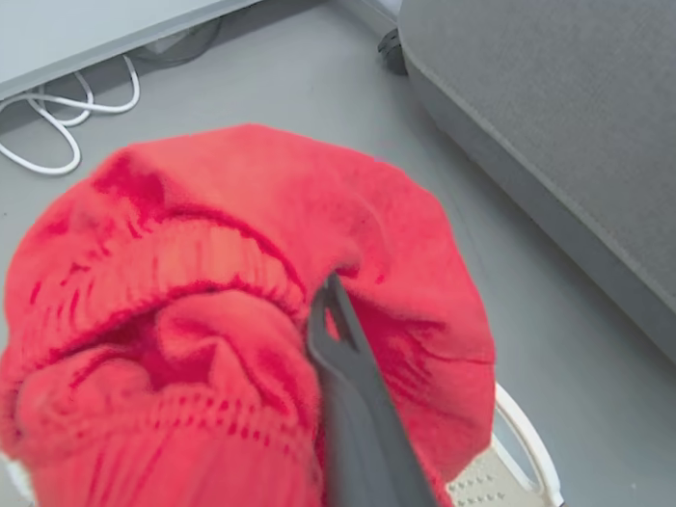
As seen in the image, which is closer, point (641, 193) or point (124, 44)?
point (641, 193)

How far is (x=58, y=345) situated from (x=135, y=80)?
2.130 feet

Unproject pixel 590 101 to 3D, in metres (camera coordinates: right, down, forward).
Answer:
(0.193, -0.116, 0.365)

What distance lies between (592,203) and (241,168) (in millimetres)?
389

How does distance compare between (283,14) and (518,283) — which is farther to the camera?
(283,14)

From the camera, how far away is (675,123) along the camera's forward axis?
322mm

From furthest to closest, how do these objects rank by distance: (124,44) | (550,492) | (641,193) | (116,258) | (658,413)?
(124,44)
(658,413)
(641,193)
(550,492)
(116,258)

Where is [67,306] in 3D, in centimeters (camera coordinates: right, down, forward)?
(-4.5, 0.9, 7.5)

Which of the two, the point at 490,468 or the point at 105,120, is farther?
the point at 105,120

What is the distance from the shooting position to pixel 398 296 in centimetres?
11.6

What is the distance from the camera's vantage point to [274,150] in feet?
0.340

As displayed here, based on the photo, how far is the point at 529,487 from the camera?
28.7cm

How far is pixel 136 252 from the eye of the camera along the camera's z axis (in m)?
0.079

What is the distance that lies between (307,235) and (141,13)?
0.583 m

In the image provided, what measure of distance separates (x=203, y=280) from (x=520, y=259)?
0.515 metres

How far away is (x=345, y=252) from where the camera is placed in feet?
0.346

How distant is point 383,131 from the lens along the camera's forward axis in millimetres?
622

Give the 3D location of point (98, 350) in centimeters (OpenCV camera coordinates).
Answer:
(-3.7, 1.5, 7.1)

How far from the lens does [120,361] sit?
0.073 metres

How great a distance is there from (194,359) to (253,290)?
1.5 cm

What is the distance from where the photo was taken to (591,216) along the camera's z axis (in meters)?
0.411

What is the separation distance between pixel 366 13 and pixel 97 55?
41.2 centimetres

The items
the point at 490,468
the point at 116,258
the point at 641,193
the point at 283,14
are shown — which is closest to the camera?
the point at 116,258
